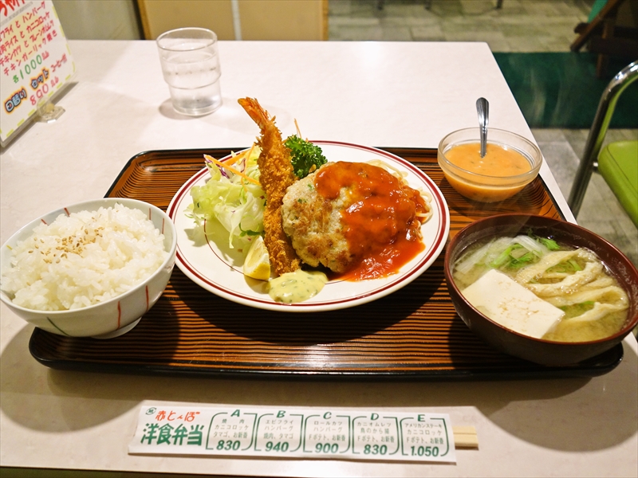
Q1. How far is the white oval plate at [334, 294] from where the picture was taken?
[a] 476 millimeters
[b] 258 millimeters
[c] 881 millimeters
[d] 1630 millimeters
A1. a

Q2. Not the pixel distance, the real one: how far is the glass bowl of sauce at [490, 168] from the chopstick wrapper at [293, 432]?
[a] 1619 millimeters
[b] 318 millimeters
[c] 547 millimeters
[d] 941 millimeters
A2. b

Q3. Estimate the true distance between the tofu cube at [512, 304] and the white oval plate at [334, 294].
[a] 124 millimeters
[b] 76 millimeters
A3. a

